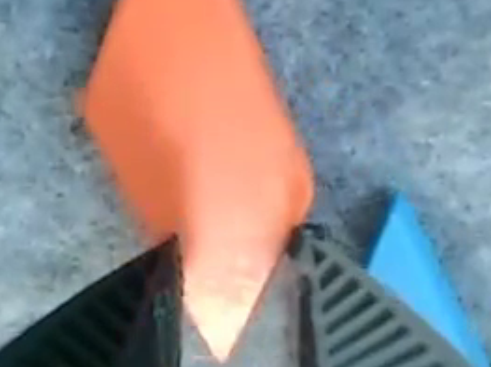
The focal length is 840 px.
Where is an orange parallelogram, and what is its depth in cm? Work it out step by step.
Location: (191, 129)
Endpoints: (102, 153), (271, 79)
Span in the image = √((271 - 102)² + (153 - 79)²) = 184 px
Real span ≈ 2.6 cm
Depth = focal length × real span / span in the image = 840 × 2.6 / 184 = 11.9 cm
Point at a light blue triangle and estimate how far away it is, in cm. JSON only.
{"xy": [420, 280], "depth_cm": 12.0}
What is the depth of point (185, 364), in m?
0.142
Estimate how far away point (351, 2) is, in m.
0.111
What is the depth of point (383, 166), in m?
0.122
